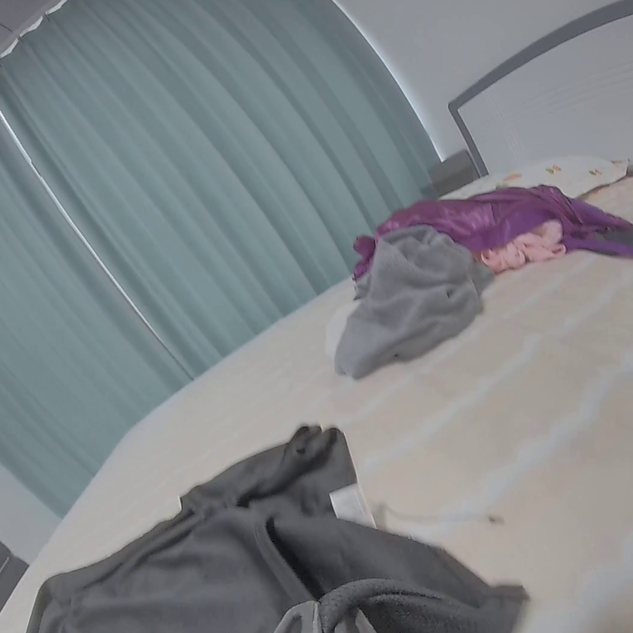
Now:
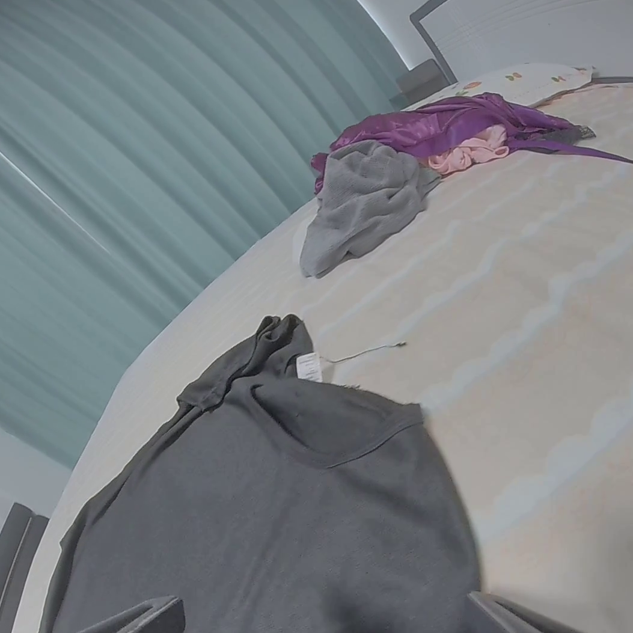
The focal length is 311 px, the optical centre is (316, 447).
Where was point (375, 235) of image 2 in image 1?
[430, 339]
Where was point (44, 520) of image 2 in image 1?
[22, 565]
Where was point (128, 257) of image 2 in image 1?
[150, 315]
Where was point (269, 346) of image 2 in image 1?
[300, 464]
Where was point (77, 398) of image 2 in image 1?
[77, 446]
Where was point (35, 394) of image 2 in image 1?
[36, 433]
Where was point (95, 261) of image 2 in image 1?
[116, 312]
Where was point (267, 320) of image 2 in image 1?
[303, 428]
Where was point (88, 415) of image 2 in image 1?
[86, 464]
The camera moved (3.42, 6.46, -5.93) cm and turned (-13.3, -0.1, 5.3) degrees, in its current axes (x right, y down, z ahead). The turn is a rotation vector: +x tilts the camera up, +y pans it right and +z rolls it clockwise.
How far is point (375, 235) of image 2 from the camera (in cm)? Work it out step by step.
Same point in image 1: (430, 339)
Lens distortion: too large to triangulate
Depth ≈ 32.7 cm
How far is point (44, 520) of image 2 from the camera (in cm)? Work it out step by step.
Same point in image 1: (22, 565)
Lens distortion: too large to triangulate
Depth ≈ 175.5 cm
